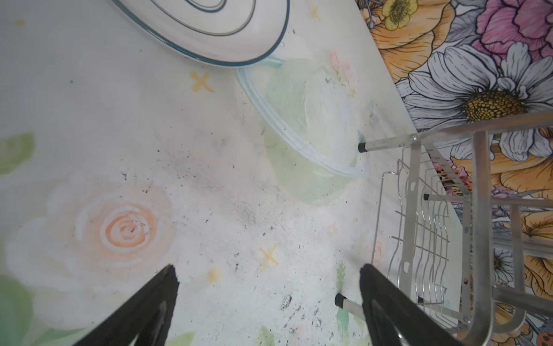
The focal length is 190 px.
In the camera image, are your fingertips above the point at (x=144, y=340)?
Yes
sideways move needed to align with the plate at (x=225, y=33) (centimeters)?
Left 4.7 centimeters
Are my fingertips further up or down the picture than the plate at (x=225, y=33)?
Down
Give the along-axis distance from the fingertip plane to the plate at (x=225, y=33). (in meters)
0.177 meters
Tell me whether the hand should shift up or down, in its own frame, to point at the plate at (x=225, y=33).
Up
